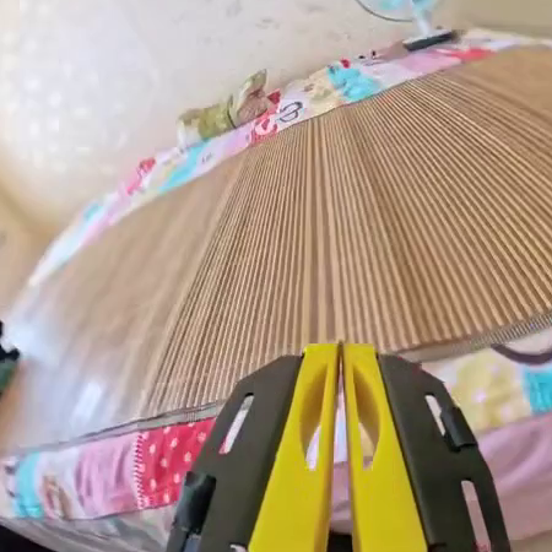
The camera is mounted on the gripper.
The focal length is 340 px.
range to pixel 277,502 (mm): 60
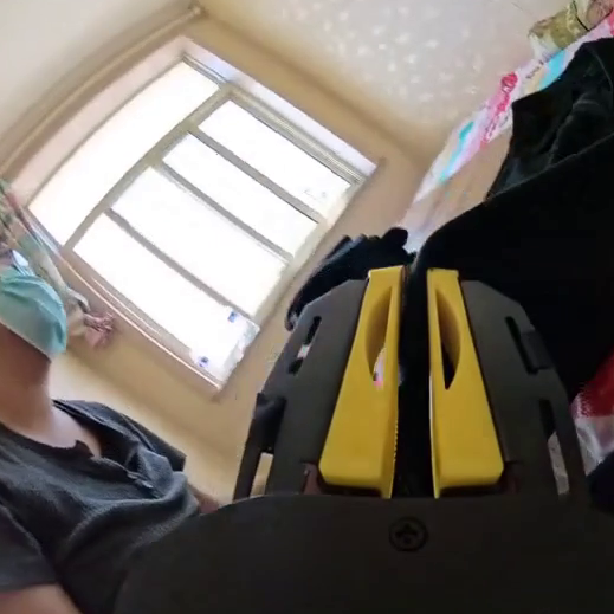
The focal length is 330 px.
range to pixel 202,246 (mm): 2591
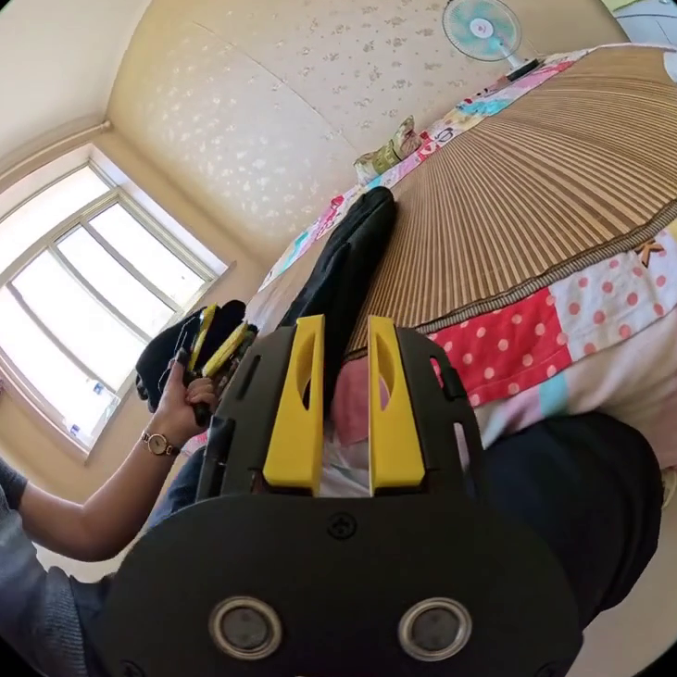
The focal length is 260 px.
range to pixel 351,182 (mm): 1891
